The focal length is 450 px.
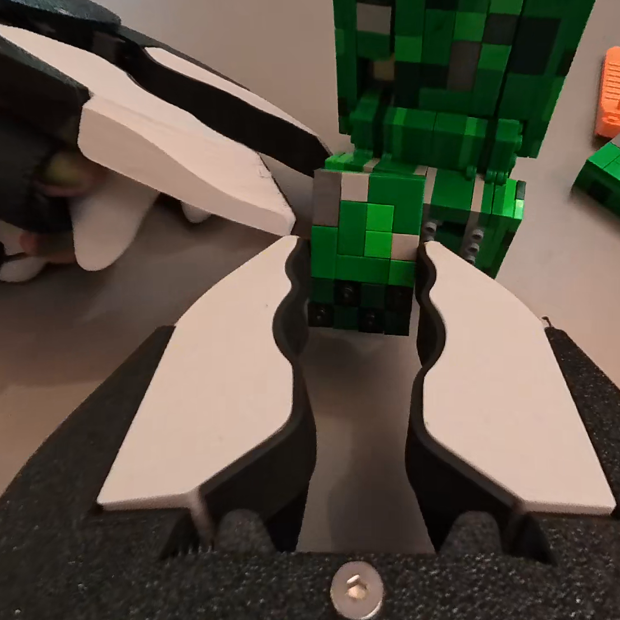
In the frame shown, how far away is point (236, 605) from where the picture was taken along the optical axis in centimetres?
5.2

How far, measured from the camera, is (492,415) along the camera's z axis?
0.072m

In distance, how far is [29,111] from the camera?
11.5 centimetres

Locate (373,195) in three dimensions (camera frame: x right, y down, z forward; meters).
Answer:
(0.019, -0.033, 0.124)

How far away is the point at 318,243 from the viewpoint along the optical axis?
0.133m

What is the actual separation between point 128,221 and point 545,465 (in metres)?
0.125

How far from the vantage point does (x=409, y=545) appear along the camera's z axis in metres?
0.145

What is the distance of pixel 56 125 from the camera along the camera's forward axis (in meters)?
0.115

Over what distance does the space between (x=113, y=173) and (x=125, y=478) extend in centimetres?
9.2

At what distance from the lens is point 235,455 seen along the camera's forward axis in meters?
0.071

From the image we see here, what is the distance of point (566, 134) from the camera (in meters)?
0.206

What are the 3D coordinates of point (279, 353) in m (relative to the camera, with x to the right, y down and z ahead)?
(-0.005, 0.008, 0.088)

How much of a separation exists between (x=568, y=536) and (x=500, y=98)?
4.72 inches

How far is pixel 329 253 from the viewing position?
5.25 inches

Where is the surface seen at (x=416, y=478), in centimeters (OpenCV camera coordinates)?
(1.8, 2.8, 7.6)
